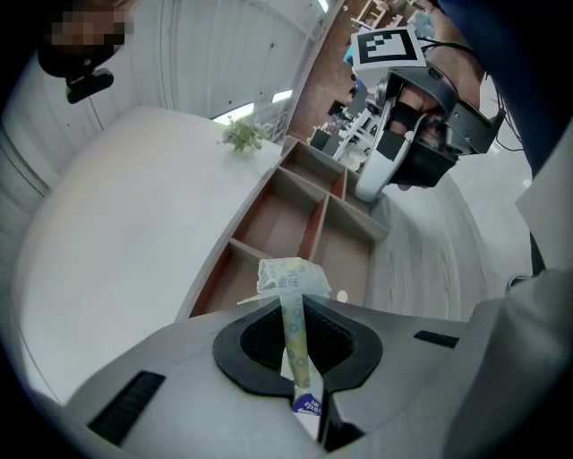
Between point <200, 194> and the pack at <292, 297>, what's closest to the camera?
Pretty sure it's the pack at <292, 297>.
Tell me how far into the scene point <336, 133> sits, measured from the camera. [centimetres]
Roughly 228.3 cm from the viewpoint.
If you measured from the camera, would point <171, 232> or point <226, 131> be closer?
Point <171, 232> is closest.
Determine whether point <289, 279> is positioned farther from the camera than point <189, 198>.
no
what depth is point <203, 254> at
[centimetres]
The camera is 38.9 cm from point <203, 254>.
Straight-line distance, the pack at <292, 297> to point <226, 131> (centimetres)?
~68.6 cm
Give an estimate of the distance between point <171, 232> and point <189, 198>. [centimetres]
Looks like 14.7 cm.
